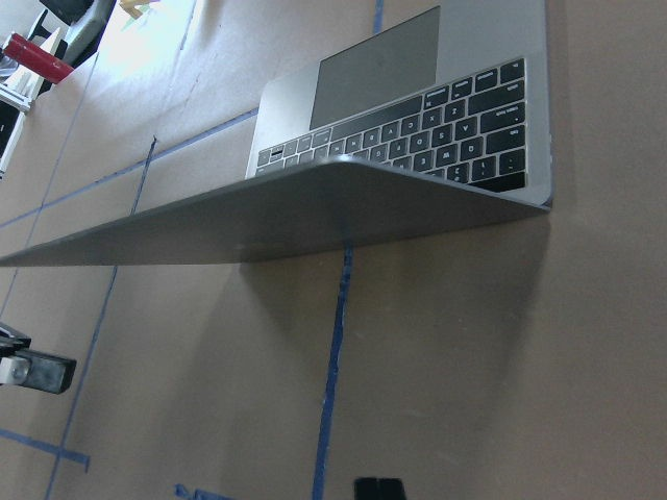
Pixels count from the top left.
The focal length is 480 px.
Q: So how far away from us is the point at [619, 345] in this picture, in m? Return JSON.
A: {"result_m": 0.245}
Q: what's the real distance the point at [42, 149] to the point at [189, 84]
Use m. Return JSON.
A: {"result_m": 0.589}
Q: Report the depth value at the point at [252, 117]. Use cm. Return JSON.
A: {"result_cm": 55.7}
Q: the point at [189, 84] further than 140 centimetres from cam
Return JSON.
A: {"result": false}
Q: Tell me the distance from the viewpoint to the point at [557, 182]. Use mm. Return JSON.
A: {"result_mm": 297}
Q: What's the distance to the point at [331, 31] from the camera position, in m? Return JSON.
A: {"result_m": 0.517}
